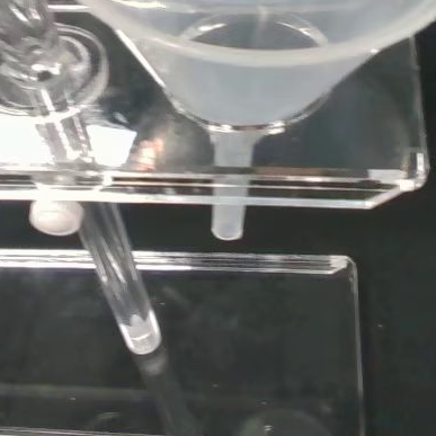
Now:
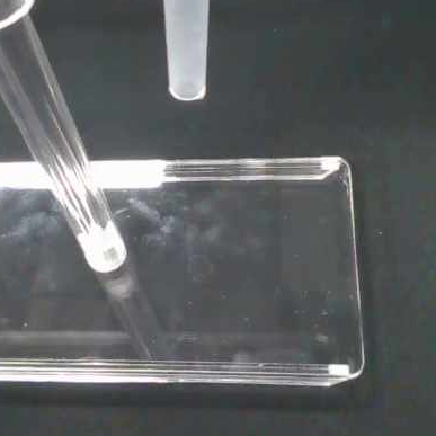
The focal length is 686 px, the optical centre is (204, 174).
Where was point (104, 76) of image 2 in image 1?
hidden
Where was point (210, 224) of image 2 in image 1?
[232, 311]
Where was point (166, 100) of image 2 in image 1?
hidden
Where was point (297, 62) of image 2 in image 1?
hidden
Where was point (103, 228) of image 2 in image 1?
[143, 319]
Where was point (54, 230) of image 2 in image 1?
[97, 312]
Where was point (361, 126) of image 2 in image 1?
[365, 226]
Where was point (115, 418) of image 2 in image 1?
out of view
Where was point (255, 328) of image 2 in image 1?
[270, 409]
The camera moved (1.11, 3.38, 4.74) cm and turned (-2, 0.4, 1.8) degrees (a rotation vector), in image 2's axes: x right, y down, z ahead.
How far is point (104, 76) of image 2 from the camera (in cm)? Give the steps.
Match in image 1: hidden, so can't triangulate
Depth: about 35.0 cm
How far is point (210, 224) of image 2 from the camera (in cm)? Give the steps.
Match in image 1: (232, 311)
Lens distortion: small
With the camera's turn undone = (232, 311) rotated by (2, -0.4, -1.8) degrees = (231, 285)
Parallax in y = 285 - 224 = 61 px
Pixels from centre = 285 - 174 = 111 px
Depth = (focal length * move down - pixels from centre * move ahead) / parallax = (686 * 3.38 - 111 * 4.74) / 61 = (2318.68 - 526.14) / 61 = 1792.54 / 61 = 29.4 cm
